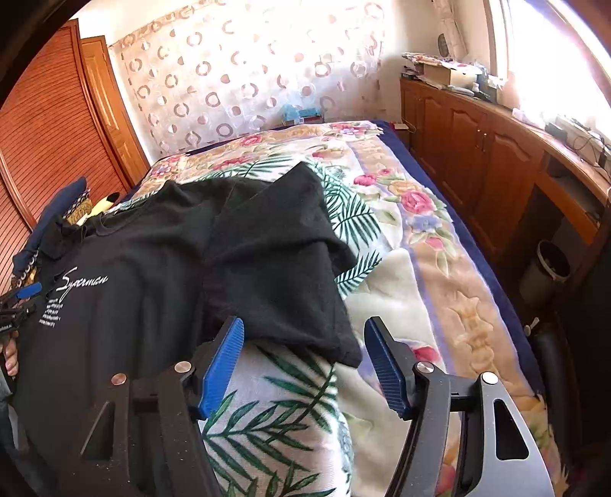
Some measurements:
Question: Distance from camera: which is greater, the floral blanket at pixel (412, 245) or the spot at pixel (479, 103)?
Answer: spot at pixel (479, 103)

